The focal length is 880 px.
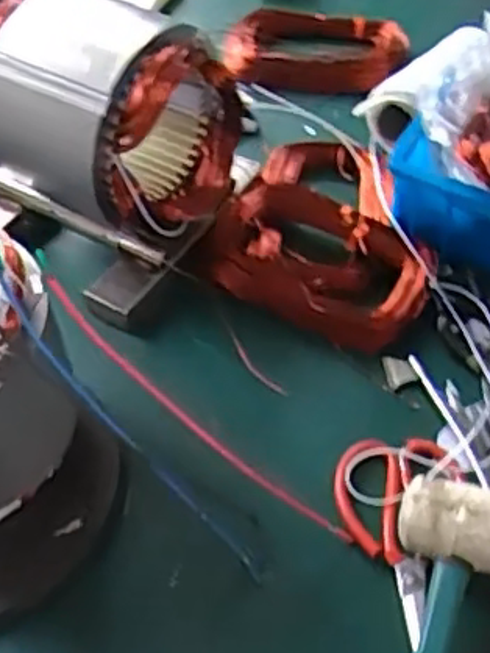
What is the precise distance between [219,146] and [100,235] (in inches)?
4.64

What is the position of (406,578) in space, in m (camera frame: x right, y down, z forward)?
(0.101, 0.158, 0.544)

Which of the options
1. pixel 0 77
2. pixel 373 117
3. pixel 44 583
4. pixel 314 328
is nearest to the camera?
pixel 44 583

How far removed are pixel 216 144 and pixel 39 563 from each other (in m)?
0.344

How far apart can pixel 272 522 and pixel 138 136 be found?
27.4cm

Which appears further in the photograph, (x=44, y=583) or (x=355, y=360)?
(x=355, y=360)

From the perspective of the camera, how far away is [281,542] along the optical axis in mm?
566

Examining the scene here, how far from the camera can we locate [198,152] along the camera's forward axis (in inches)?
27.98

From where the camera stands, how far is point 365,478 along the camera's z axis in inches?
23.60

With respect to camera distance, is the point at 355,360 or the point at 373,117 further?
the point at 373,117

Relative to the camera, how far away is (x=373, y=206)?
74.4cm

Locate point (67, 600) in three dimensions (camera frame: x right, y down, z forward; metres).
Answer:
(-0.109, 0.169, 0.553)

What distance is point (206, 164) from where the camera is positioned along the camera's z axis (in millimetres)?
698

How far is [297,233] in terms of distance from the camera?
0.732 metres

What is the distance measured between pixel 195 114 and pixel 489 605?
0.418 metres

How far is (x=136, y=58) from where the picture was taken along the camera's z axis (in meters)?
0.600

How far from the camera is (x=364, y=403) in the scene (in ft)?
2.109

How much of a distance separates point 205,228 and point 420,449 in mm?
255

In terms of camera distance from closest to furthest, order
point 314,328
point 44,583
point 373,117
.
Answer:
point 44,583
point 314,328
point 373,117

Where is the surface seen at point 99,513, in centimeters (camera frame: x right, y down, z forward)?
(-9.2, 11.9, 56.9)

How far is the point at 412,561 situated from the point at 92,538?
20.2 centimetres

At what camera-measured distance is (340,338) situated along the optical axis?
0.667m

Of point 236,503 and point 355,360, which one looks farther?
point 355,360
